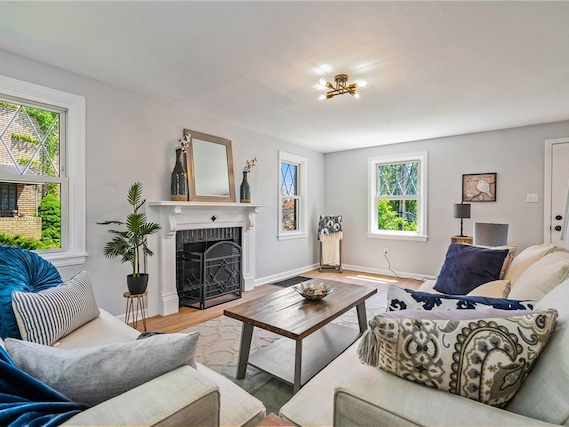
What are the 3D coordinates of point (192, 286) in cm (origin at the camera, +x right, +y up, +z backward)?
(-110, -87, -343)

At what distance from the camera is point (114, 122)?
276 cm

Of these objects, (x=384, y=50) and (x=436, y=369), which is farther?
(x=384, y=50)

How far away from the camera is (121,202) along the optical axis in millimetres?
2808

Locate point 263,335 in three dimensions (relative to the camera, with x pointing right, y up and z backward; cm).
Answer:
(-19, -110, -263)

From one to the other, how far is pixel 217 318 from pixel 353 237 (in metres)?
3.28

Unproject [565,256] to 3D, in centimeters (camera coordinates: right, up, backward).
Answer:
(153, -24, -164)

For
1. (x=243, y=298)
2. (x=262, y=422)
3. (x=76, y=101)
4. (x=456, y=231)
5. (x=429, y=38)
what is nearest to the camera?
(x=262, y=422)

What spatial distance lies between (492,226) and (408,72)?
7.50 feet

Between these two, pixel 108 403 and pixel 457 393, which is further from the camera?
pixel 457 393

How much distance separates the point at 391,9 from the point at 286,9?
0.61 m

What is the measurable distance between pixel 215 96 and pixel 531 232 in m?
4.39

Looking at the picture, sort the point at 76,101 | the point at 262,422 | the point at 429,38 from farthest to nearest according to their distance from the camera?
the point at 76,101, the point at 429,38, the point at 262,422

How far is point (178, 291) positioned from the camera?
3.31m

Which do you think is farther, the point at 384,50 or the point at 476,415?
the point at 384,50

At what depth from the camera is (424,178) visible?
4787mm

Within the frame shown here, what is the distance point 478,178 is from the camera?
4349 mm

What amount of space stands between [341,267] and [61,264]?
431 centimetres

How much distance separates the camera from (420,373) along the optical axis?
88 centimetres

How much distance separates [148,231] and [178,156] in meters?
1.01

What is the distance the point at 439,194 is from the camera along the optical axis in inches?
184

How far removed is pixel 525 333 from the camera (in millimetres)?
837

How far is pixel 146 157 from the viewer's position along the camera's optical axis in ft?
9.88
